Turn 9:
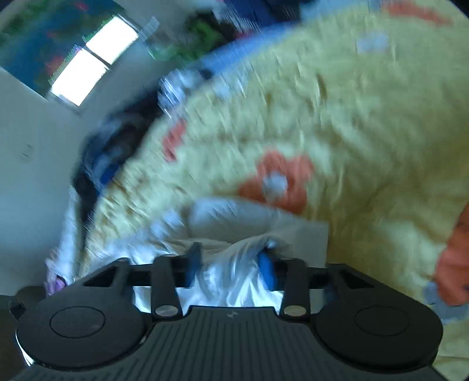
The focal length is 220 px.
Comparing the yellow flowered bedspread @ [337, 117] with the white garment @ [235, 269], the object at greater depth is the yellow flowered bedspread.
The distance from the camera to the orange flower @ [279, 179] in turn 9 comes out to 21.4 centimetres.
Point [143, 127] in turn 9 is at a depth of 69.4 centimetres.
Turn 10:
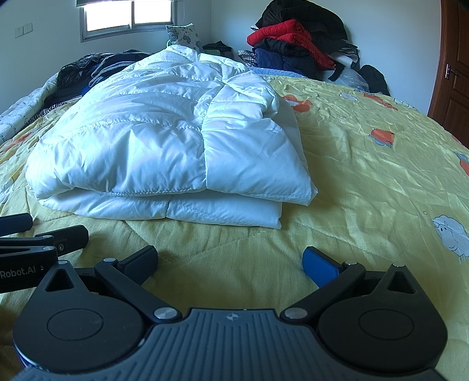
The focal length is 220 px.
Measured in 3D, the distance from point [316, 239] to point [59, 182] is 19.6 centimetres.
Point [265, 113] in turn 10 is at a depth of 17.1 centimetres.
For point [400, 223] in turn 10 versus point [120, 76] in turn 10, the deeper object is point [120, 76] in turn 10.
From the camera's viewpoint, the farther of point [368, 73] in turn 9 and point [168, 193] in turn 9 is point [168, 193] in turn 9.
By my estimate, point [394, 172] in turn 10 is 23.1 centimetres from the camera.
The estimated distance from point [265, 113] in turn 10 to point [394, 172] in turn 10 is 19.5 centimetres.
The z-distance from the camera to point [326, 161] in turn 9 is 18.4 centimetres.
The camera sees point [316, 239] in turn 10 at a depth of 15.6 centimetres.
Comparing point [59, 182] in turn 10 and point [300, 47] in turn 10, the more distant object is point [300, 47] in turn 10.
